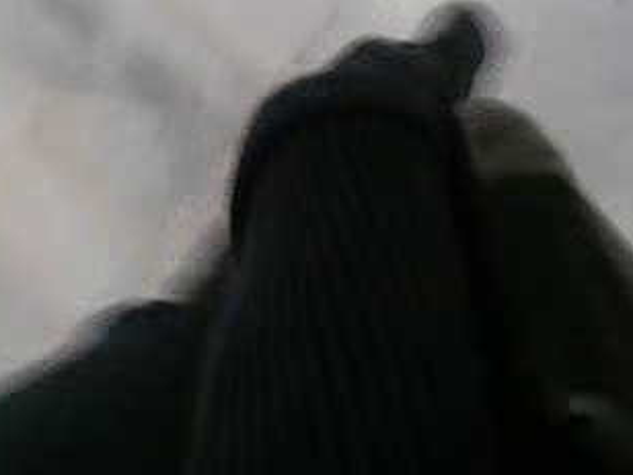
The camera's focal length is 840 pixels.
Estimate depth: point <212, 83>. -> 0.740 meters.
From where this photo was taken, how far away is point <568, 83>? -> 0.720 meters.
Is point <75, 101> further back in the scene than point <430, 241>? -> Yes.
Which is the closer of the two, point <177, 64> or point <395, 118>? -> Point <395, 118>.
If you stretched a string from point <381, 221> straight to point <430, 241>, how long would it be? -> 0.004 meters.
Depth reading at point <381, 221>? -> 0.064 meters.
